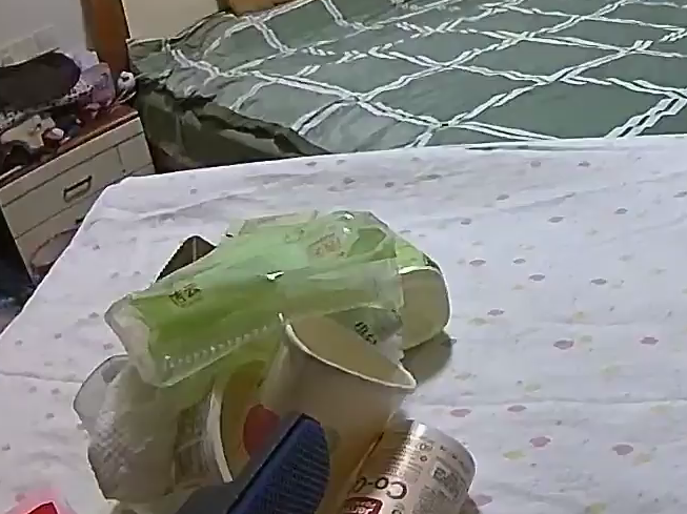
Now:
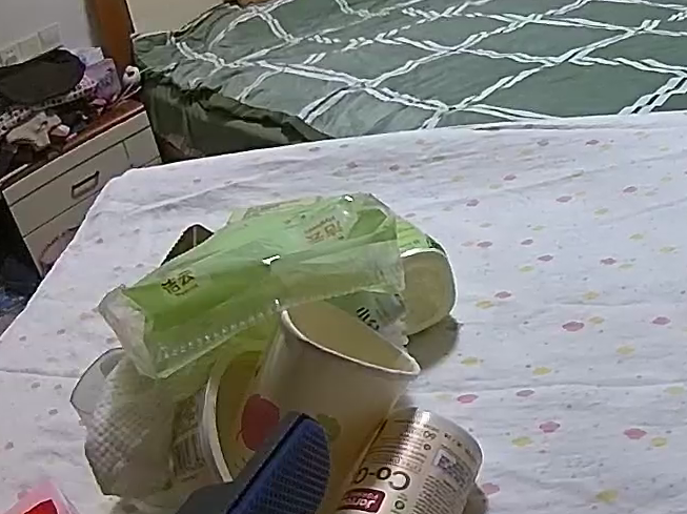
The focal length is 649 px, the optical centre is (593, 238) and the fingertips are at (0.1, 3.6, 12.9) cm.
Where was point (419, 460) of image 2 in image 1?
[415, 471]
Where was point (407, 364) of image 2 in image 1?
[404, 378]
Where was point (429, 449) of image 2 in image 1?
[425, 460]
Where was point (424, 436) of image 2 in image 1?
[420, 448]
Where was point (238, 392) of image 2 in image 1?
[241, 402]
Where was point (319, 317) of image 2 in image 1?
[319, 332]
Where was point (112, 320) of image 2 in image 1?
[116, 328]
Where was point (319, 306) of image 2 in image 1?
[320, 321]
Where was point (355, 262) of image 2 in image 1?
[355, 278]
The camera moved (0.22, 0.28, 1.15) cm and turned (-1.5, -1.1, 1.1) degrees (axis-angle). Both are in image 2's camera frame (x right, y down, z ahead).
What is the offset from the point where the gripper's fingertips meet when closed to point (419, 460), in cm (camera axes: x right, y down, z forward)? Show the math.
In image 1: (415, 471)
Lens distortion: too large to triangulate
Estimated depth ≈ 24.1 cm
Right of the camera ≈ -7.0 cm
Down from the camera ≈ 8.9 cm
From the fingertips = (right, down, depth) - fingertips = (-7.0, 8.9, 24.1) - (0.1, 3.6, 12.9) = (-7.1, 5.3, 11.2) cm
Between the fingers? no
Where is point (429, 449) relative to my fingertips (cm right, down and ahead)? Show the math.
In image 1: (425, 460)
Lens distortion: too large to triangulate
Estimated depth ≈ 24.7 cm
Right of the camera ≈ -6.7 cm
Down from the camera ≈ 8.6 cm
From the fingertips = (right, down, depth) - fingertips = (-6.7, 8.6, 24.7) - (0.1, 3.6, 12.9) = (-6.8, 5.0, 11.8) cm
Between the fingers? no
